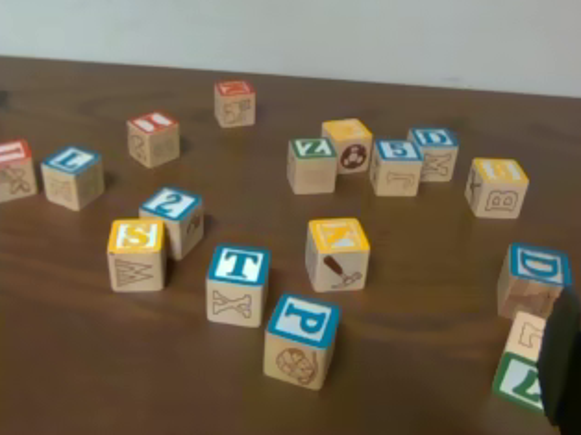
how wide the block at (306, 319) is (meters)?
0.031m.
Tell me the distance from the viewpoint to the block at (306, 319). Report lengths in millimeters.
284mm.
